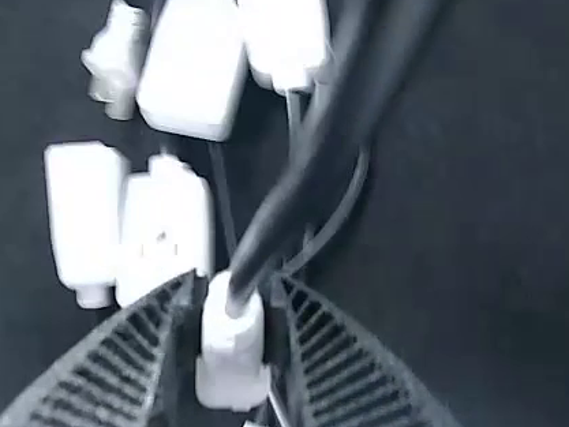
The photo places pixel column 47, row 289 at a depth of 23.4 cm.
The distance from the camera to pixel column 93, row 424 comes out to 8.6 cm.
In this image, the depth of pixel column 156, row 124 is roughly 22.8 cm.
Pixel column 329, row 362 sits 10.1 cm from the camera.
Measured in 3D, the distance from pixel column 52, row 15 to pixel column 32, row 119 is 4.8 cm.
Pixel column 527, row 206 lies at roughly 22.8 cm from the camera.
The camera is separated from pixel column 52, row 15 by 26.1 cm.
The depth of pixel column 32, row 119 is 25.1 cm.
